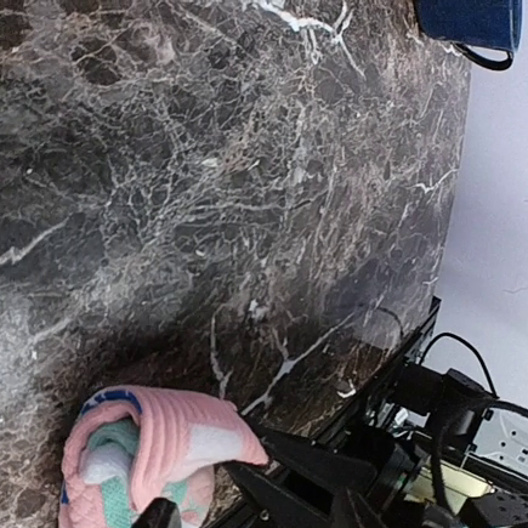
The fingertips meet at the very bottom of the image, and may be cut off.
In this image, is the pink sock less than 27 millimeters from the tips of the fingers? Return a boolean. false
